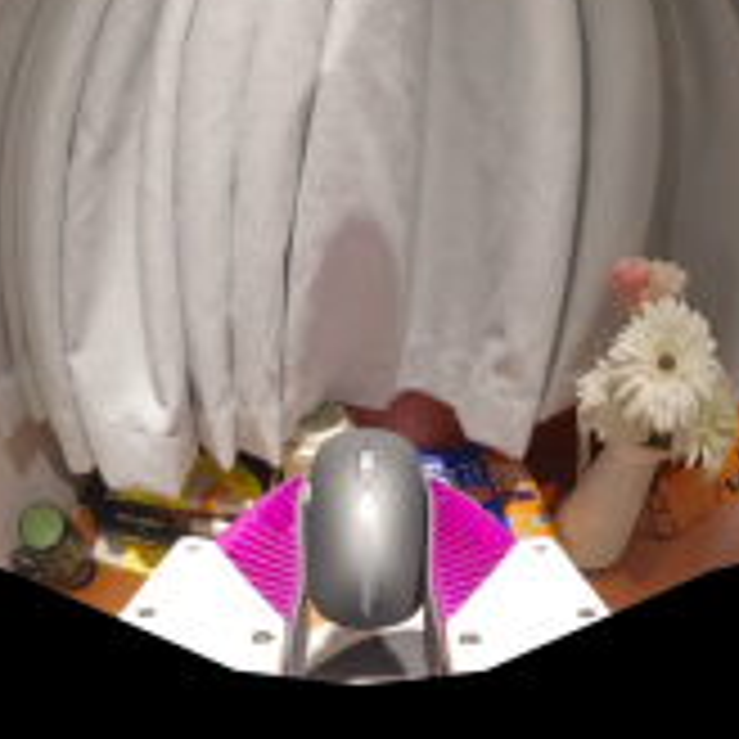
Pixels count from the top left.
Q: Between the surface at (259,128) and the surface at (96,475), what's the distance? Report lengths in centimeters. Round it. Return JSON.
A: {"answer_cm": 50}
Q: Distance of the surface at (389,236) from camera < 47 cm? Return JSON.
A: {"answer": true}
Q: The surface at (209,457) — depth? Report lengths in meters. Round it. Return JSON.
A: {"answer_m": 0.49}
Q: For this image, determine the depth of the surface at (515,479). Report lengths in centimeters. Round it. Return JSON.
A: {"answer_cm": 55}
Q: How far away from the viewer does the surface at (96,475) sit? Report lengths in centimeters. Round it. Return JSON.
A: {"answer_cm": 45}
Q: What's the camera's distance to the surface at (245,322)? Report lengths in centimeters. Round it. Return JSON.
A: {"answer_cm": 29}
